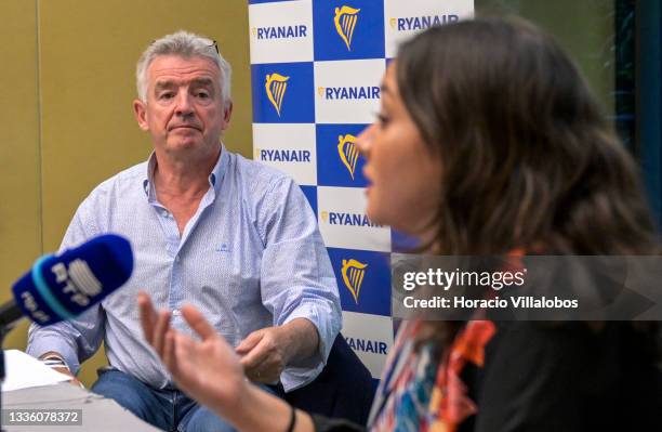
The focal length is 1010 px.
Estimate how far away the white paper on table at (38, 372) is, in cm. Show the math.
Opposite edges: (1, 388), (70, 378)
Physical size ~ 17.1 cm
Apparent size = sqrt((70 - 1)**2 + (388 - 378)**2) = 70 px
Depth = focal length * physical size / apparent size = 1010 * 17.1 / 70 = 246.7 cm
